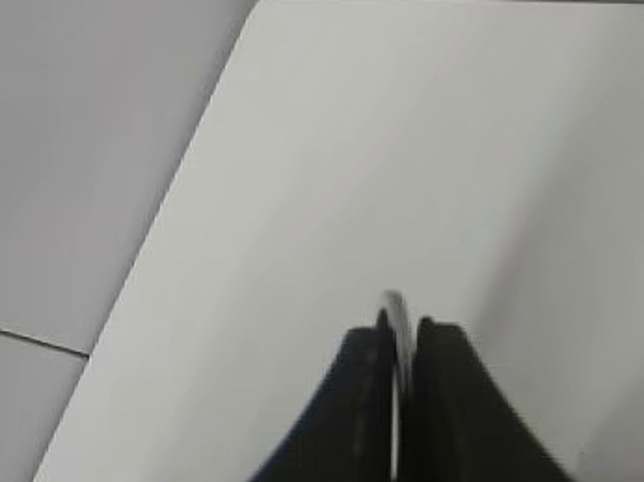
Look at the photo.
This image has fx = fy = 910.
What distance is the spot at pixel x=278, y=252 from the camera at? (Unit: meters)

About 0.554 meters.

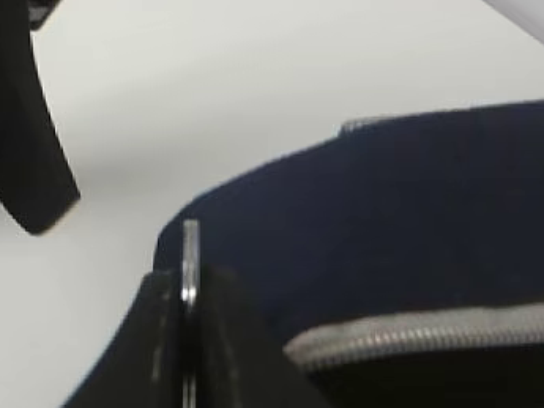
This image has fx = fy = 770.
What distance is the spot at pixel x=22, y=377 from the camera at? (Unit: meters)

About 0.440 meters.

